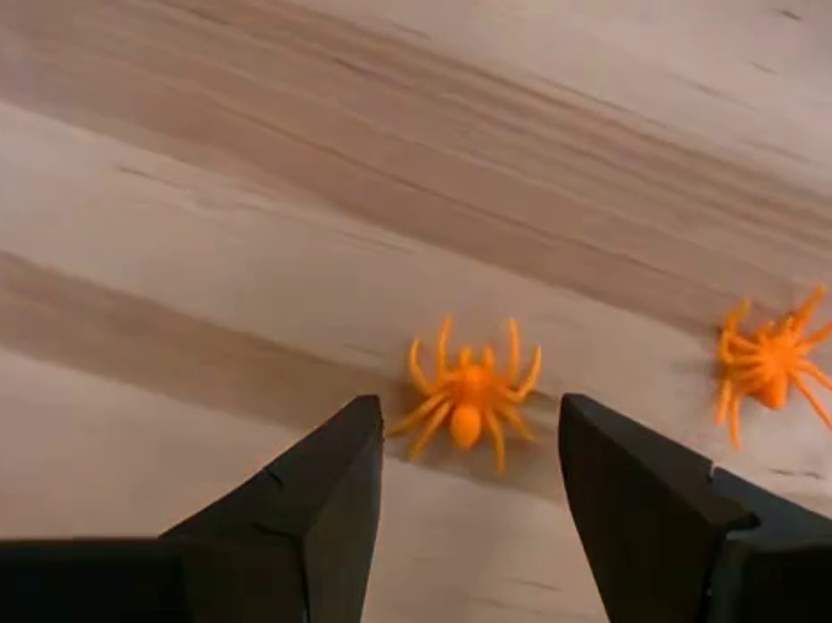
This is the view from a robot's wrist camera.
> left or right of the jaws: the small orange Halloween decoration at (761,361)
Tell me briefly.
Right, judging by the image.
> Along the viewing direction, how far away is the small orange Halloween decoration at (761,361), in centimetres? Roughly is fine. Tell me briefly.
11 centimetres.
